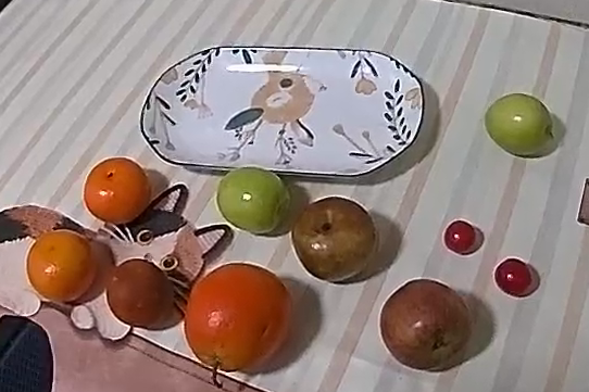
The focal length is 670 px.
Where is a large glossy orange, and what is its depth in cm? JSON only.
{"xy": [240, 305], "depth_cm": 46.4}
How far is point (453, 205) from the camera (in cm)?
56.9
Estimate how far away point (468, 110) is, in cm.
63.8
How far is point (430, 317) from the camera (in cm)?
44.7
